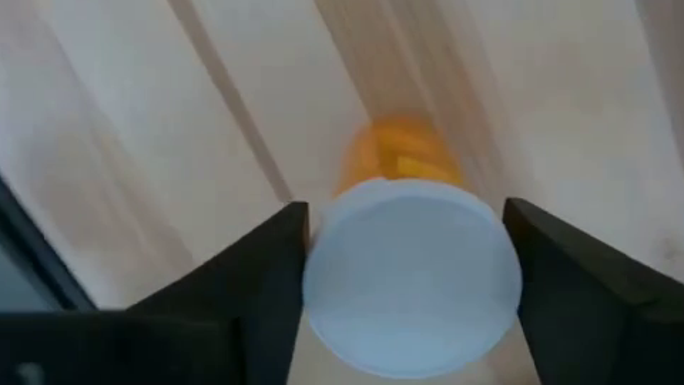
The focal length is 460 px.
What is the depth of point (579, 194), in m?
0.16
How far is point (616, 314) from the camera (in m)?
0.06
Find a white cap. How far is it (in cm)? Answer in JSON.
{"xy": [413, 284], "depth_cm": 8.5}
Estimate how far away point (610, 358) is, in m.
0.06
